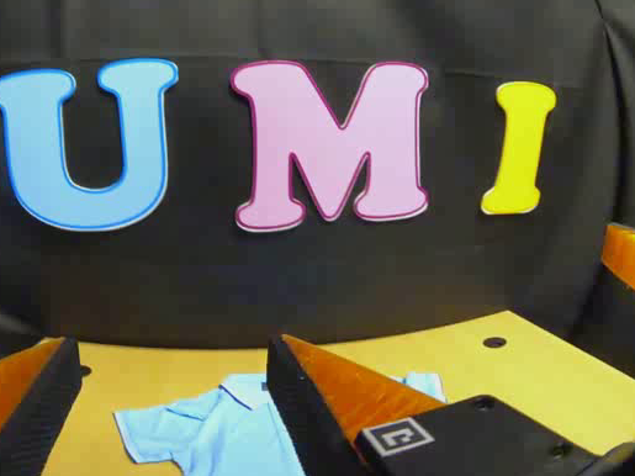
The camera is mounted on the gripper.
Say the depth of pixel <370, 416>. Answer in cm.
Looking through the camera, pixel <370, 416> is about 10.5 centimeters away.
What depth would a depth sensor at the camera report for pixel <186, 56>, in cm?
Along the camera's viewing axis, pixel <186, 56> is 55.6 centimeters out.
Estimate, in the real 3D scene, the distance from pixel <370, 416> to pixel <8, 318>. Answer in cm.
Pixel <370, 416> and pixel <8, 318> are 85.5 centimeters apart.
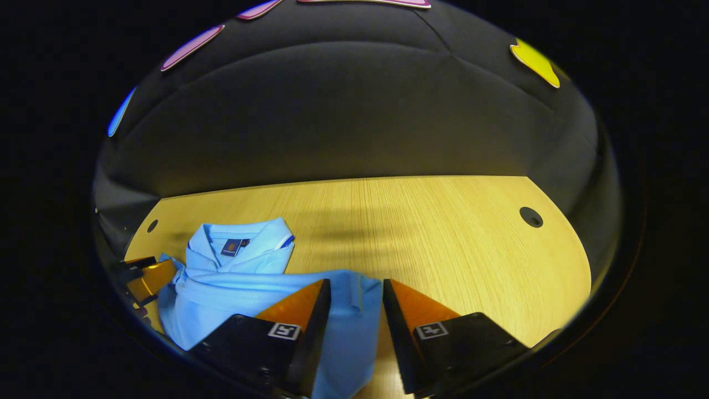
Say the depth of the shirt @ <243, 298>. Answer in cm.
Looking through the camera, the shirt @ <243, 298> is about 13.1 centimeters away.
What depth would a depth sensor at the camera report for the collar @ <238, 244>, in cm?
Along the camera's viewing axis, the collar @ <238, 244> is 19.8 centimeters out.
Estimate, in the real 3D scene, the distance from pixel <227, 134> to the shirt @ <243, 298>. Answer in cm.
Pixel <227, 134> and the shirt @ <243, 298> are 24.6 centimeters apart.
